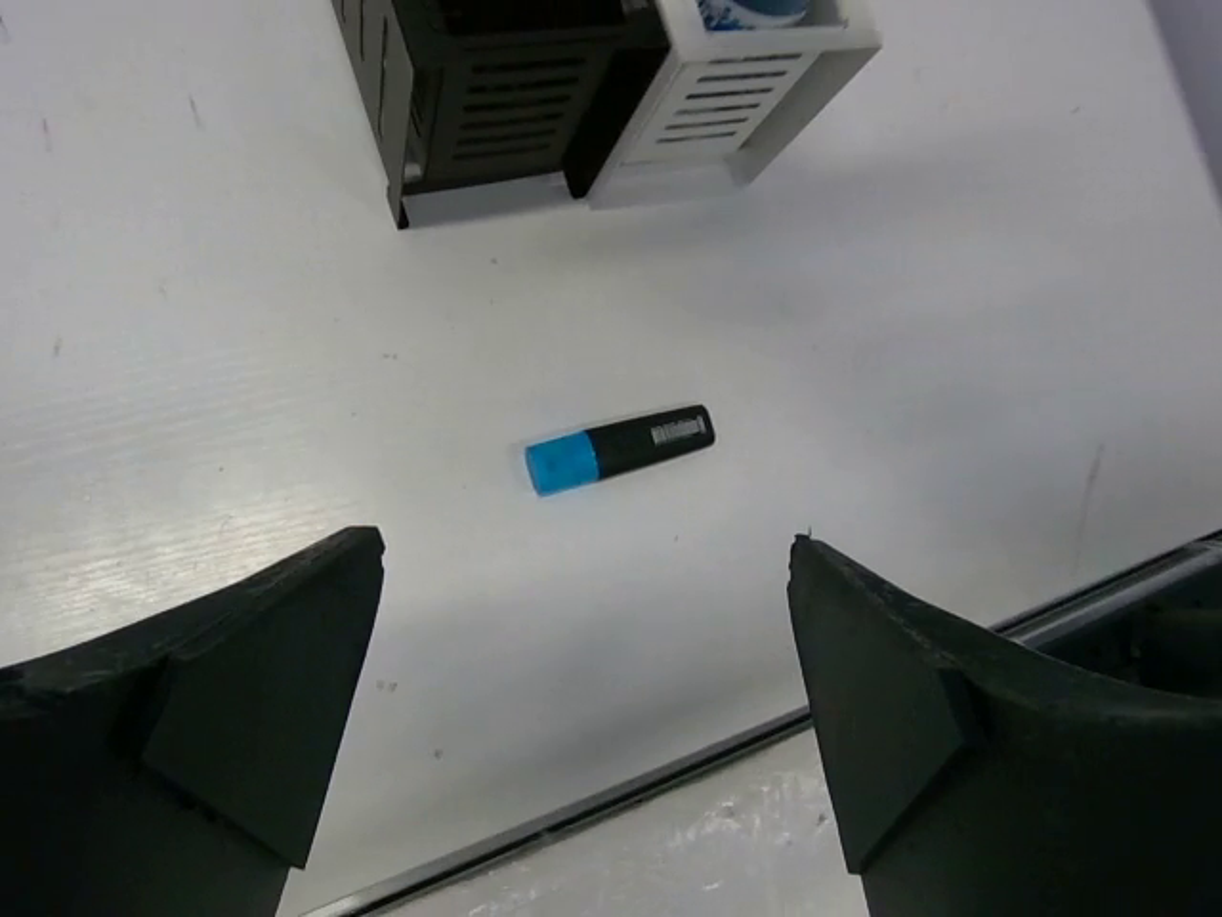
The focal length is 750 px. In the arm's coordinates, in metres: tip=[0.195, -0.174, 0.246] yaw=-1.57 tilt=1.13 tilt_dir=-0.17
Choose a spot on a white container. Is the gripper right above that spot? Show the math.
White container: at (732, 96)
Going straight down, the gripper lands at: (437, 596)
Offset right in the picture ≈ 0.115 m
Offset up in the picture ≈ 0.239 m
Picture right, in the arm's axes = (cos(yaw), sin(yaw)) = (cos(-1.57), sin(-1.57)) = (0.001, -1.000)
Picture up, in the arm's axes = (-sin(yaw), cos(yaw)) = (1.000, 0.001)
Move = offset right * picture right + offset up * picture up = 0.115 * (0.001, -1.000) + 0.239 * (1.000, 0.001) = (0.239, -0.115) m
New position = tip + move = (0.195, -0.174) + (0.239, -0.115) = (0.434, -0.289) m
Distance to move = sqrt(0.239^2 + (-0.115)^2) = 0.265 m
Lined up (within 0.02 m)? 0.265 >= 0.02, so no
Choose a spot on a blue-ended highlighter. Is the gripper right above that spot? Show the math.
Blue-ended highlighter: at (587, 457)
Going straight down, the gripper lands at: (437, 596)
Offset right in the picture ≈ 0.068 m
Offset up in the picture ≈ 0.070 m
Picture right, in the arm's axes = (cos(yaw), sin(yaw)) = (cos(-1.57), sin(-1.57)) = (0.001, -1.000)
Picture up, in the arm's axes = (-sin(yaw), cos(yaw)) = (1.000, 0.001)
Move = offset right * picture right + offset up * picture up = 0.068 * (0.001, -1.000) + 0.070 * (1.000, 0.001) = (0.070, -0.068) m
New position = tip + move = (0.195, -0.174) + (0.070, -0.068) = (0.265, -0.242) m
Distance to move = sqrt(0.070^2 + (-0.068)^2) = 0.098 m
Lined up (within 0.02 m)? 0.098 >= 0.02, so no
